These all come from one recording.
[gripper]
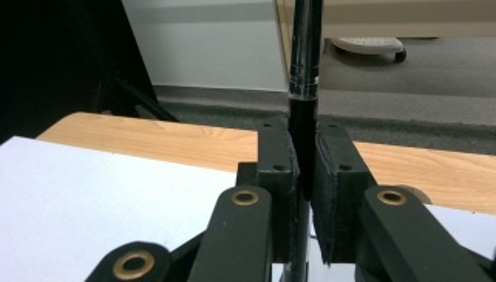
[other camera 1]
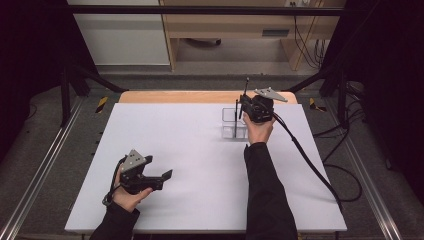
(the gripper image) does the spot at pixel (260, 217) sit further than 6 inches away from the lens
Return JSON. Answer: {"estimate": false}
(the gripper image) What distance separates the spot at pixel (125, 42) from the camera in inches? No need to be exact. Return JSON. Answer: {"estimate_in": 56}
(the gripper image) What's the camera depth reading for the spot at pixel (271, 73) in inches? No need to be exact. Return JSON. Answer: {"estimate_in": 59}
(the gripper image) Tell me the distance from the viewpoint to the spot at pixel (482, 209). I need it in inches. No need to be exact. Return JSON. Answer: {"estimate_in": 11}
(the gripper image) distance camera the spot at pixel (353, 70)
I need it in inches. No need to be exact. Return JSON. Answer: {"estimate_in": 66}
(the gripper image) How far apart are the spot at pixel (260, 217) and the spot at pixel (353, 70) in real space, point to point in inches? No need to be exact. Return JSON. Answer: {"estimate_in": 68}
